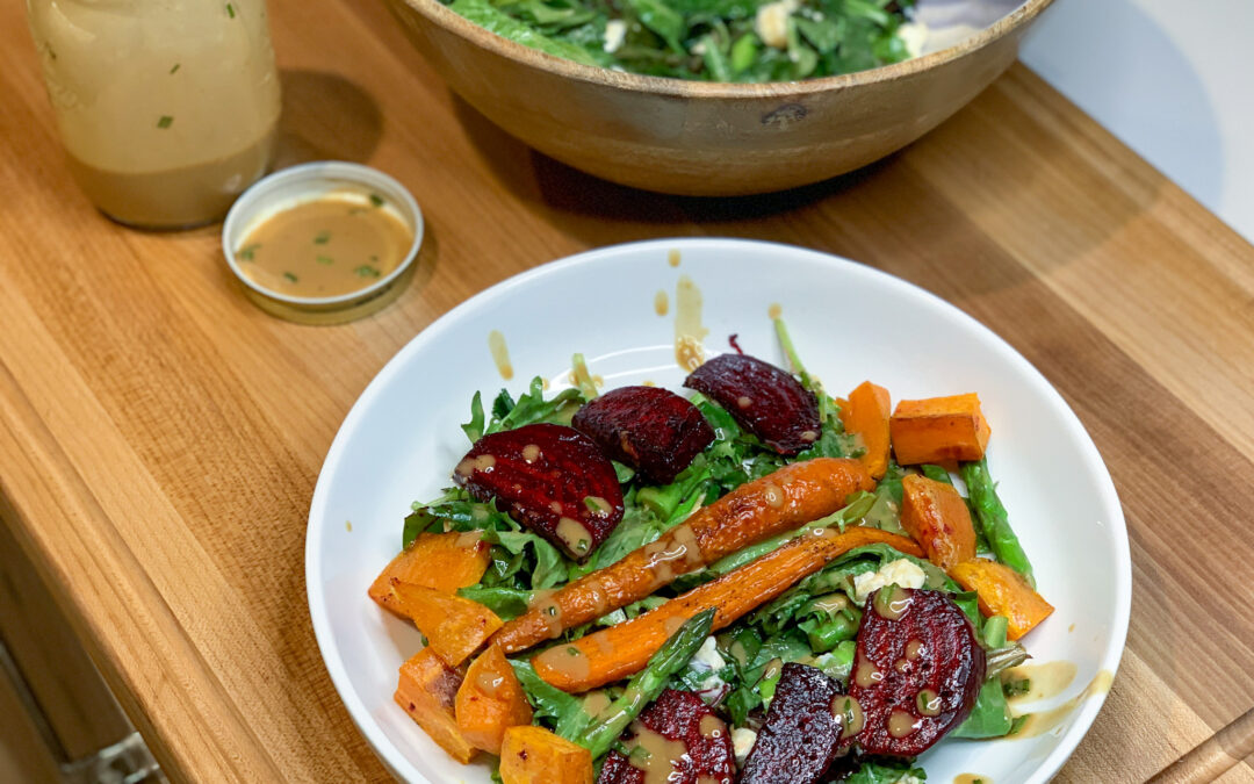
[request] what is distance between the dark red beet slice @ (547,483) and the blanched asparagus spear @ (648,683)
[reply] 7.5 cm
[request] What's the z-distance of the orange sweet potato piece @ (434,565) from the camera?
[reply] 55.9 cm
[request] Is the roasted carrot @ (678,610) less than 100 cm from the camera? (yes/no)
[reply] Yes
[request] depth of the dark red beet slice @ (547,483)
[reply] 56.3 cm
[request] Compute the depth of the blanched asparagus spear @ (648,683) in camera coordinates.
[reply] 52.6 cm
[request] what is distance of the surface at (167,659) to the camera
[reply] 56.9 cm
